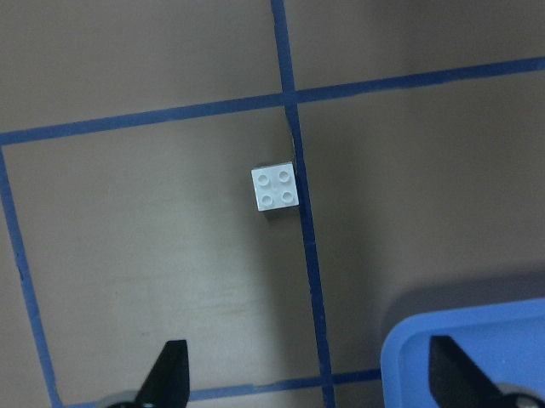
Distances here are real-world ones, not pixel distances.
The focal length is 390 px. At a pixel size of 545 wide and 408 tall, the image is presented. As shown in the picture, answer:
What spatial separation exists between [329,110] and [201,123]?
0.320 feet

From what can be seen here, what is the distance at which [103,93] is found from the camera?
29.8 cm

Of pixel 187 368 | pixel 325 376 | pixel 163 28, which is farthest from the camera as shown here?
pixel 325 376

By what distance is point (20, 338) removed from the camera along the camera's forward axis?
12.72 inches

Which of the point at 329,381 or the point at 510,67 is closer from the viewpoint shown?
the point at 510,67

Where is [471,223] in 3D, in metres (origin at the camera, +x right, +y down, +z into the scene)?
(0.151, 0.015, 0.304)

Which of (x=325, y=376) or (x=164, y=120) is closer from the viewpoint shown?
(x=164, y=120)

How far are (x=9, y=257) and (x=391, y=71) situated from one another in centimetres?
33.0

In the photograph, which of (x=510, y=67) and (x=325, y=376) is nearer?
(x=510, y=67)

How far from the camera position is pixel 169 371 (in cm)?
12.3

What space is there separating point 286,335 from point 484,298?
16.1 cm

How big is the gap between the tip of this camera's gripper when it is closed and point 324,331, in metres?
0.17

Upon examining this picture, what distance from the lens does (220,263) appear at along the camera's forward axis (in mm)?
312

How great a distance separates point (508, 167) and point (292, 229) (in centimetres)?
17.1

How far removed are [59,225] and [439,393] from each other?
28.9 cm

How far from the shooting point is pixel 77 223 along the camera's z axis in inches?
12.14

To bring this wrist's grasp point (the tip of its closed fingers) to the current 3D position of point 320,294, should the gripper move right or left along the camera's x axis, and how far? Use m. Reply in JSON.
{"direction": "right", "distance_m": 0.024}

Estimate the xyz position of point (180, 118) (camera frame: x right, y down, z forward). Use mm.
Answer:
(-72, -64, 299)

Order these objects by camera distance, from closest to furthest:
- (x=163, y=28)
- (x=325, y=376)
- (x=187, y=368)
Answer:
1. (x=187, y=368)
2. (x=163, y=28)
3. (x=325, y=376)

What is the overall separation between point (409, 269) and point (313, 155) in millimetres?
117

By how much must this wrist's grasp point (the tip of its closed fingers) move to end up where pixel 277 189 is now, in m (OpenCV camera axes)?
(-0.011, -0.068, 0.117)

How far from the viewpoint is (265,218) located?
1.004 ft

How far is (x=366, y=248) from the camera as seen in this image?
309 mm

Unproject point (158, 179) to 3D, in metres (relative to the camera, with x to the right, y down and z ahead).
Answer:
(-0.090, -0.018, 0.303)

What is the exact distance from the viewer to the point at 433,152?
0.30 metres

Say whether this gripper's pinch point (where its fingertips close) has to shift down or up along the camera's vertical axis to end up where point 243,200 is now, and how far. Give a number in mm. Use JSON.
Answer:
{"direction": "up", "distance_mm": 61}

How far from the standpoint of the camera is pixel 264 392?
327mm
